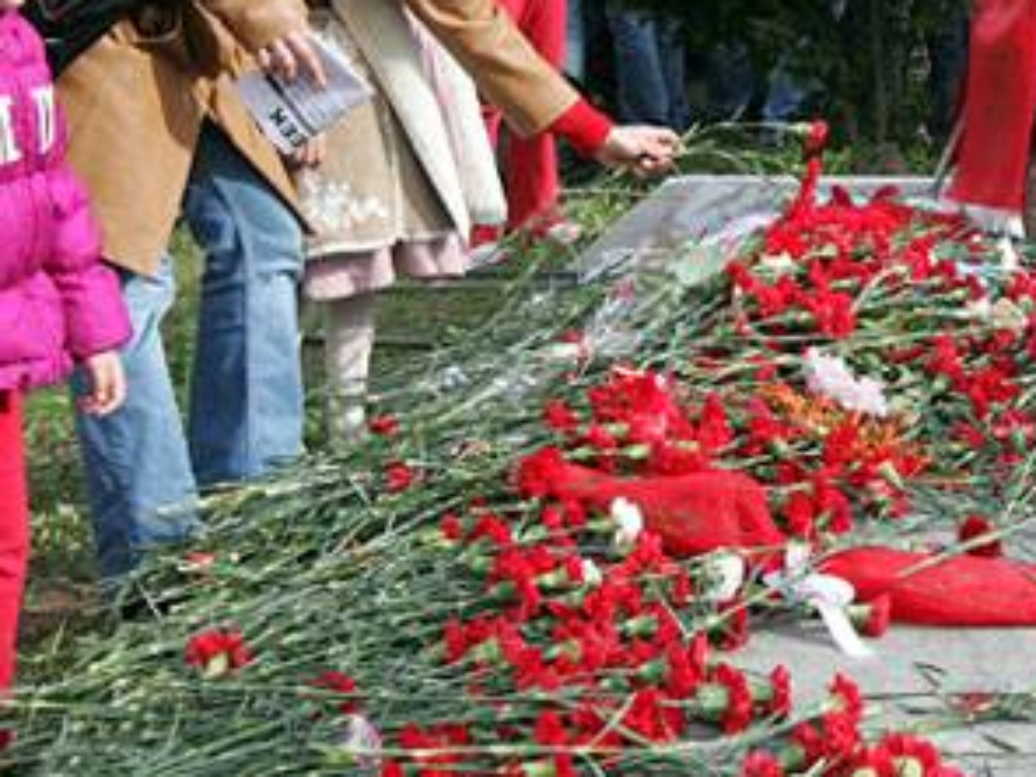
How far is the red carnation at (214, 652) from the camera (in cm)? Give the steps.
Endpoints: (184, 654), (251, 654)
Actual span ≈ 7.8 cm
Span in the image = 251 − 184 = 67 px
Focal length ≈ 2310 px
Distance from the camera = focal length × actual span / span in the image = 2310 × 7.8 / 67 = 268.9 cm
